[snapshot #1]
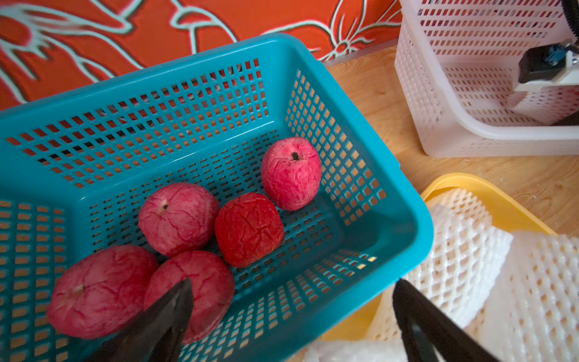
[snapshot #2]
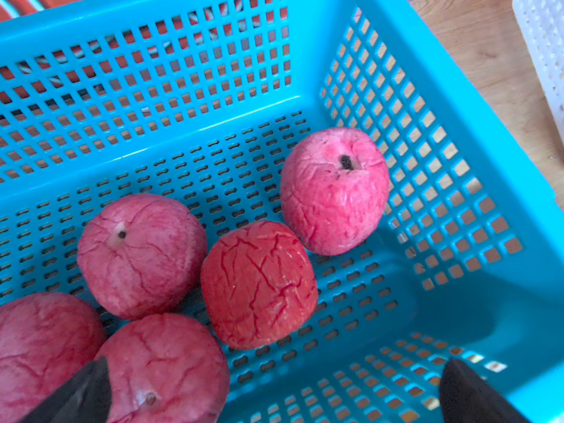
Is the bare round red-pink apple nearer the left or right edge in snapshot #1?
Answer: left
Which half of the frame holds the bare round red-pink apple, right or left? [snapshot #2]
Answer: left
